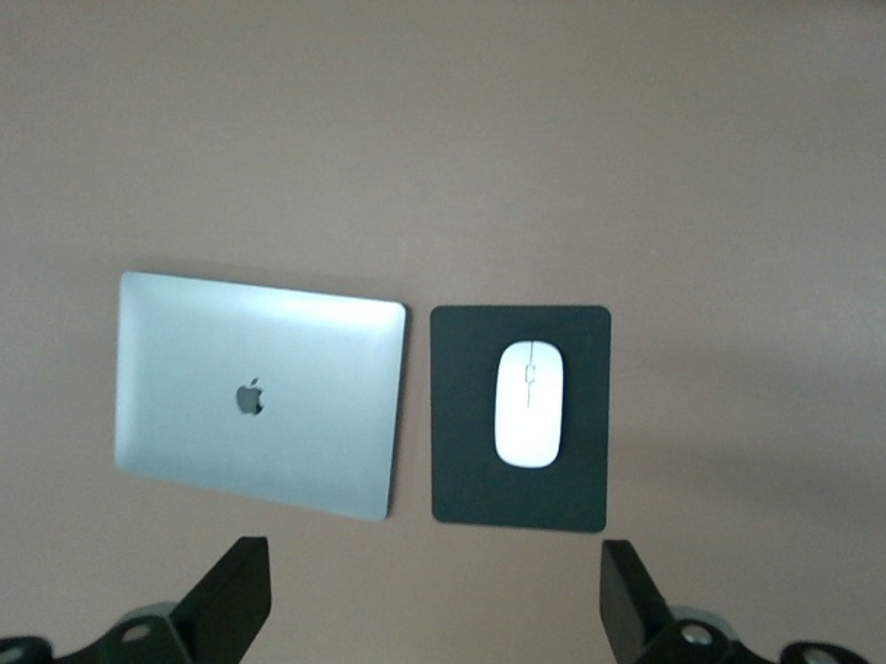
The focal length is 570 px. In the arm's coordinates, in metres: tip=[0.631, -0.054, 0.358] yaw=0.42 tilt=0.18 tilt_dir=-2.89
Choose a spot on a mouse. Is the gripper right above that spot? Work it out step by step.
Mouse: at (528, 396)
Spot straight below the gripper: (526, 402)
Offset right in the image ≈ 0.003 m
Offset up in the image ≈ 0.005 m
Image right, in the arm's axes = (cos(yaw), sin(yaw)) = (cos(0.42), sin(0.42)) = (0.913, 0.408)
Image up, in the arm's axes = (-sin(yaw), cos(yaw)) = (-0.408, 0.913)
Move = offset right · image right + offset up · image up = 0.003 · (0.913, 0.408) + 0.005 · (-0.408, 0.913) = (0.001, 0.006) m
Target = tip + move = (0.631, -0.054) + (0.001, 0.006) = (0.632, -0.048) m
Length of the move = √(0.001² + 0.006²) = 0.006 m
Lined up (within 0.02 m)? 0.006 < 0.02, so yes
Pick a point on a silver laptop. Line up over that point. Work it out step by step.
Silver laptop: at (256, 392)
Spot straight below the gripper: (526, 402)
Offset right in the image ≈ -0.266 m
Offset up in the image ≈ 0.007 m
Image right, in the arm's axes = (cos(yaw), sin(yaw)) = (cos(0.42), sin(0.42)) = (0.913, 0.408)
Image up, in the arm's axes = (-sin(yaw), cos(yaw)) = (-0.408, 0.913)
Move = offset right · image right + offset up · image up = -0.266 · (0.913, 0.408) + 0.007 · (-0.408, 0.913) = (-0.246, -0.102) m
Target = tip + move = (0.631, -0.054) + (-0.246, -0.102) = (0.385, -0.156) m
Length of the move = √((-0.246)² + (-0.102)²) = 0.266 m
Lined up before the move (within 0.02 m)? 0.266 ≥ 0.02, so no
